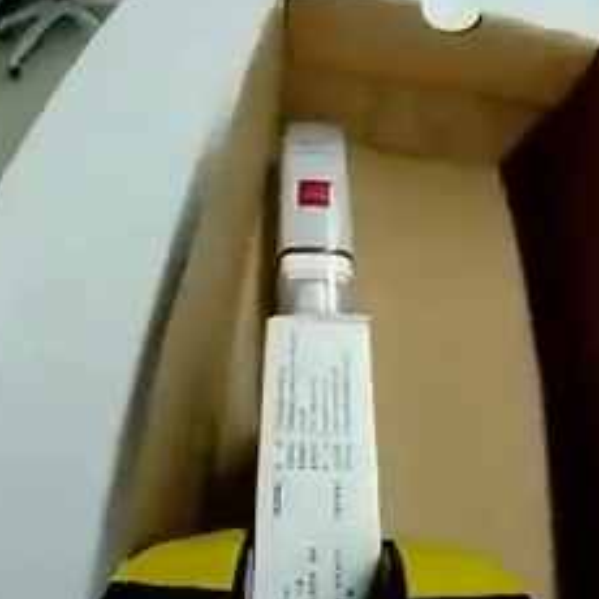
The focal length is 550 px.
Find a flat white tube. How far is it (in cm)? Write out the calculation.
Pixel: (313, 191)
Edge pixels: (279, 218), (350, 218)
Span in pixels = 350 − 279 = 71 px
True span ≈ 2.7 cm
Depth = focal length × true span ÷ span in pixels = 550 × 2.7 ÷ 71 = 20.9 cm
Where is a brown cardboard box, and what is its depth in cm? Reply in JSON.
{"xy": [503, 290], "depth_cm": 23.8}
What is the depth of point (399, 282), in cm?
23.5
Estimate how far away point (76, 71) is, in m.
0.314
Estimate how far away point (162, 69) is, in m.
0.320
